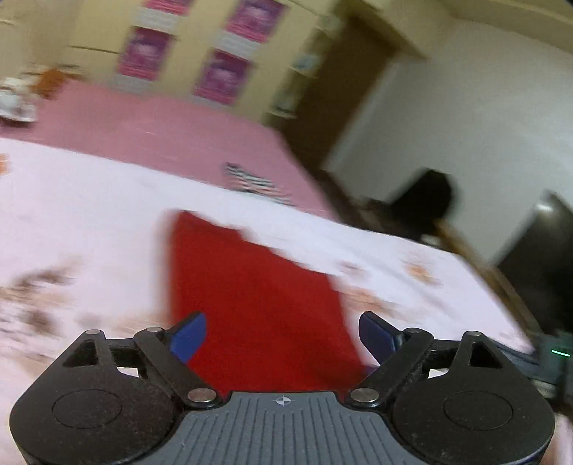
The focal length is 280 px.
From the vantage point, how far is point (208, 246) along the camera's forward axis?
1.052ft

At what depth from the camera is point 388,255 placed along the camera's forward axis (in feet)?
1.909

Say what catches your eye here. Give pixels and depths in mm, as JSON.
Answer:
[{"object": "soft red fabric garment", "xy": [254, 296], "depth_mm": 293}, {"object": "floral sheet", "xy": [79, 222], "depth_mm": 250}]

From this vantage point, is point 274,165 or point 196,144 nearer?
point 196,144

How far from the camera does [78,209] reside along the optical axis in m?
0.263

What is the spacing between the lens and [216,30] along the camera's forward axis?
1838 millimetres

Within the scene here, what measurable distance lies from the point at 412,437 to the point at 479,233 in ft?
7.734

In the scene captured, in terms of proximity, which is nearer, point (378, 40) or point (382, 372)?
point (382, 372)

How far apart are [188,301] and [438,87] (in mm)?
3113

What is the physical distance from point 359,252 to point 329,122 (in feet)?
10.287

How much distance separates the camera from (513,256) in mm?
1363

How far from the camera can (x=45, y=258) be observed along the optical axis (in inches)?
7.63

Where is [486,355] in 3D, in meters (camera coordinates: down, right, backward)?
(0.039, 0.066, -0.066)

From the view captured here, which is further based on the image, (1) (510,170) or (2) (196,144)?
(1) (510,170)

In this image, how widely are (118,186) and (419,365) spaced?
1.290ft

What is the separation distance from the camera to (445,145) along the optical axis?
2230 mm

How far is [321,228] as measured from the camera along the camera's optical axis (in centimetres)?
52.8

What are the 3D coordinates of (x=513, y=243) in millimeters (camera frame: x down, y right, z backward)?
(45, 1531, -1403)
